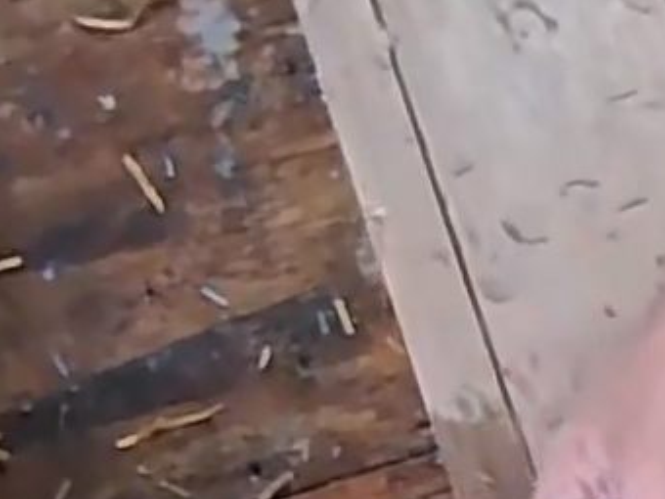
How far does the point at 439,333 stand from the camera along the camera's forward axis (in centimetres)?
132.3

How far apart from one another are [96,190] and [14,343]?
81 mm

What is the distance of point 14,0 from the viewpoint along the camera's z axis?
2.185 ft

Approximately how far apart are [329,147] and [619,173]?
30.91 inches

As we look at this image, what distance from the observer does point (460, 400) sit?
1299 millimetres

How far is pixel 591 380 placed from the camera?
1.296m

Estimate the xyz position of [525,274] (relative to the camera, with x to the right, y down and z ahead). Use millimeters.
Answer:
(197, 26, 1340)

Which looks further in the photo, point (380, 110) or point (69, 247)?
point (380, 110)

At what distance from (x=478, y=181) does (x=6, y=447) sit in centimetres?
84.4

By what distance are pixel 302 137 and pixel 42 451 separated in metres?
0.188

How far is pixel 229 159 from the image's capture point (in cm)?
63.0

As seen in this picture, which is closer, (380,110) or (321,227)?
(321,227)

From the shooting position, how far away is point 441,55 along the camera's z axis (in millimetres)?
1409

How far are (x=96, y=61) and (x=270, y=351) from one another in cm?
17.2

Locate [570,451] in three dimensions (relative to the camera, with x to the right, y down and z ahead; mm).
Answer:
(84, 71, 459)

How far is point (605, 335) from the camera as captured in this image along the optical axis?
131.2 cm

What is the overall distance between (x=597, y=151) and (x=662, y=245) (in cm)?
11.9

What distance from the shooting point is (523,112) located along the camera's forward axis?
4.544ft

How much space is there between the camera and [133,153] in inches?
24.99

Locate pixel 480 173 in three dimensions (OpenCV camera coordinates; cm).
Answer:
(15.3, -7.9, 136.9)

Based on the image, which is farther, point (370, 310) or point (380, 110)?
point (380, 110)
